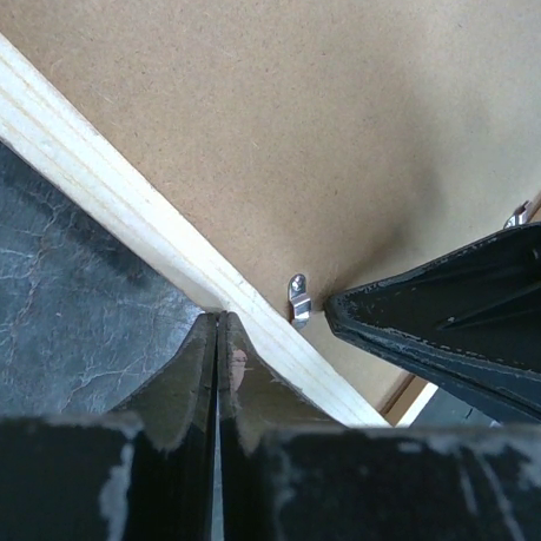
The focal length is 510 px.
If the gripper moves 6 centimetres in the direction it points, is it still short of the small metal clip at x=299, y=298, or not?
no
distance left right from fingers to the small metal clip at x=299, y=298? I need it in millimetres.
right 30 millimetres
